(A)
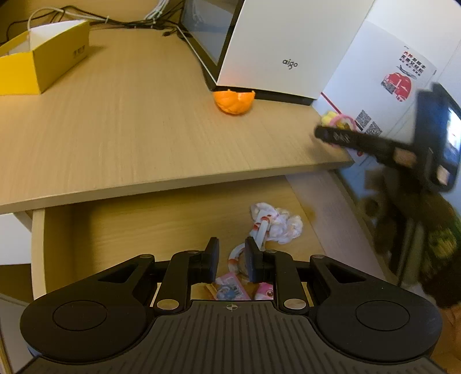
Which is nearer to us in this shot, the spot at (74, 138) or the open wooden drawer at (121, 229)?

The spot at (74, 138).

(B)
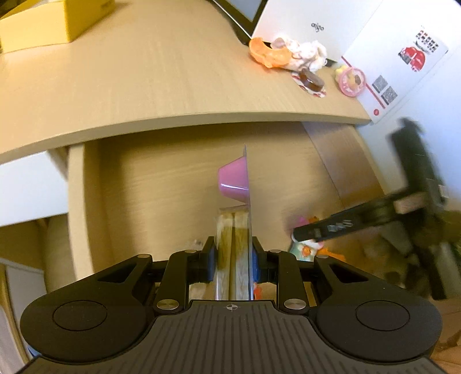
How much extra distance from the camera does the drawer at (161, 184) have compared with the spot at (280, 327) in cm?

26.5 centimeters.

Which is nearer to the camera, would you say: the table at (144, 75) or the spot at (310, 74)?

The table at (144, 75).

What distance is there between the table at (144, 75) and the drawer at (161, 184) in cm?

16.1 centimeters.

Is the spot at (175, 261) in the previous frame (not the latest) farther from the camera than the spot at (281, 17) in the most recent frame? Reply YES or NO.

NO.

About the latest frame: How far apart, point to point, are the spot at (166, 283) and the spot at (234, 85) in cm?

25.8 centimeters.

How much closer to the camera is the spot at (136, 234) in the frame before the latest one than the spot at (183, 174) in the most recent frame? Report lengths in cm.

4.9 centimeters.

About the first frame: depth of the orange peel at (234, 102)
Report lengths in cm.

27.1 centimeters.

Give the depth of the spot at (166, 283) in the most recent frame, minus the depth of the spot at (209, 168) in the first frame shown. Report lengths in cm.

-14.9 centimeters.

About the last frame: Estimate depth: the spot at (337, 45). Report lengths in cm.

26.5 centimeters.

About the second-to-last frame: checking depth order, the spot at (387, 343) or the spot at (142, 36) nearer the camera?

The spot at (387, 343).

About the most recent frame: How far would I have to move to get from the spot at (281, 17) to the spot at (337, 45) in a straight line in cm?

11.4 centimeters.

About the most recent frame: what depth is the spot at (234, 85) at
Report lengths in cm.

26.2 centimeters.

